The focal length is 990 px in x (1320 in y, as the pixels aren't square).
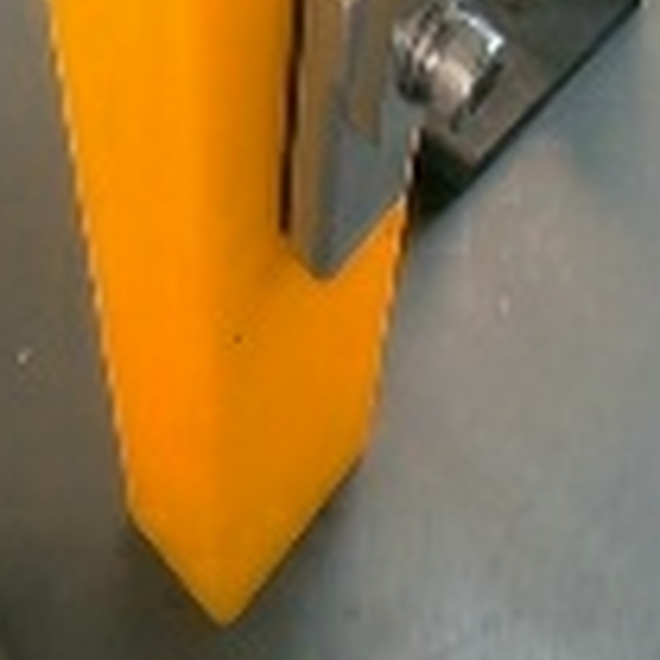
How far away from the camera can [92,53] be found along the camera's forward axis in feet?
0.427

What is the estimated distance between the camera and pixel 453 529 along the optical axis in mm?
228

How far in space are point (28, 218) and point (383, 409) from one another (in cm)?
10.0

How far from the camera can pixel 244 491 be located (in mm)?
193

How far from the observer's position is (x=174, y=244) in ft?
0.463

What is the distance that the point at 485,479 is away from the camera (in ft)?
0.764

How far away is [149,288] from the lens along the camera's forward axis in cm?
15.6

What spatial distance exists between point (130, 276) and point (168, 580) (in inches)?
3.03

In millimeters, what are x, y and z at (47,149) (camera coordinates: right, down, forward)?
(-78, -38, 265)

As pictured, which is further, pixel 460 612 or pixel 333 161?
pixel 460 612

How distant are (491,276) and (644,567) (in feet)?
0.209

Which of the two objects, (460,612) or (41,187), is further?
(41,187)

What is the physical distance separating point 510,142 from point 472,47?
158mm

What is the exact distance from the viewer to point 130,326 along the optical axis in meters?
0.169

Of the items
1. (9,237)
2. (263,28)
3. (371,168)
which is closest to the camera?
(263,28)

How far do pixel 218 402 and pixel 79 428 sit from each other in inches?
3.04

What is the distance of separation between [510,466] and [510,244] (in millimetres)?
48

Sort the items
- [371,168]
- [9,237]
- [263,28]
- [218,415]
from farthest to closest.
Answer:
1. [9,237]
2. [218,415]
3. [371,168]
4. [263,28]

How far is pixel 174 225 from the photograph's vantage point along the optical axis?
13.9cm

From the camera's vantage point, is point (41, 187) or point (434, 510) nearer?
point (434, 510)

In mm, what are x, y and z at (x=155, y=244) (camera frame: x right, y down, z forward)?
(-26, -10, 146)

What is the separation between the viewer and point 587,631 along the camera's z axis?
220 millimetres

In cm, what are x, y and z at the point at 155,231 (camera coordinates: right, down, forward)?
(-2.6, -1.1, 14.4)
